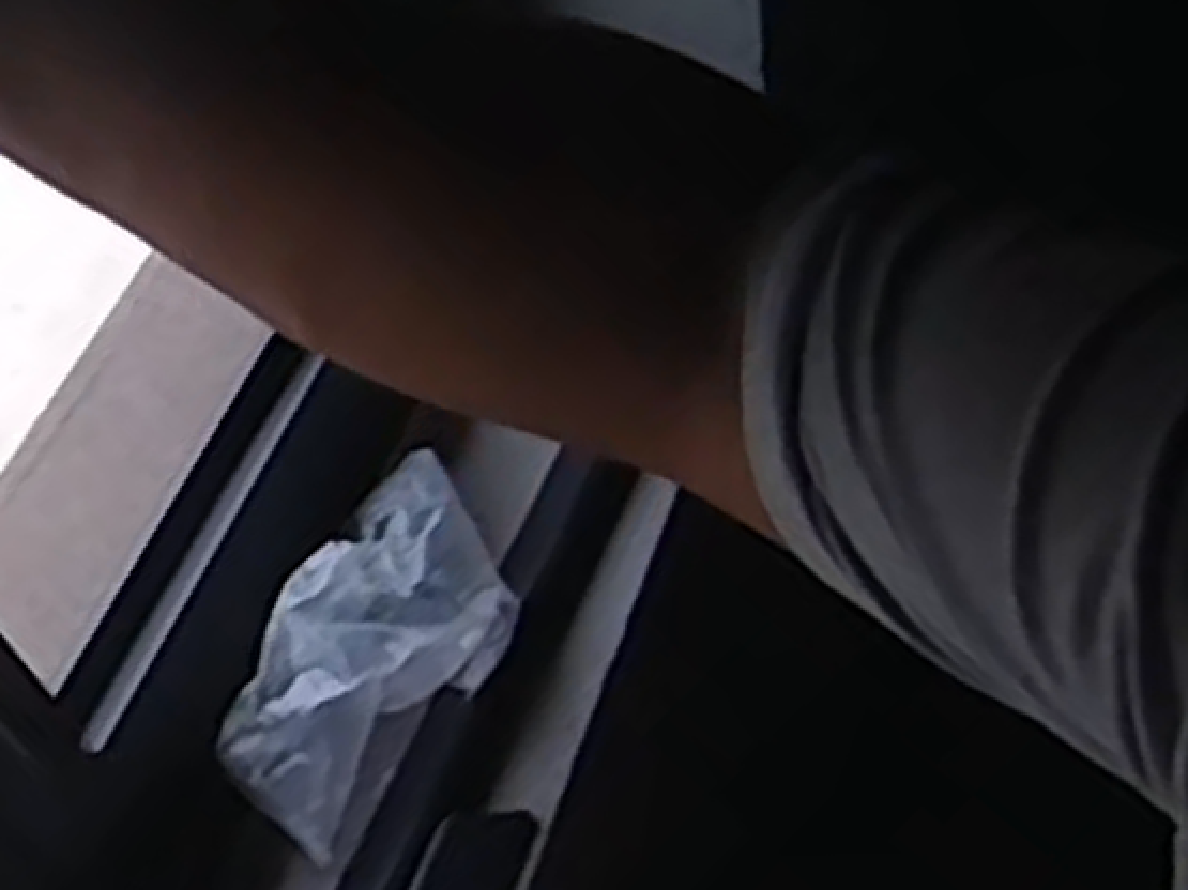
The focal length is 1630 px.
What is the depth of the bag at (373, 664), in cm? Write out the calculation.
Edges: (476, 525), (245, 795)
True size ≈ 17.1 cm
Apparent size = sqrt((476 - 245)^2 + (795 - 525)^2) = 355 px
Depth = focal length * true size / apparent size = 1630 * 17.1 / 355 = 78.5 cm
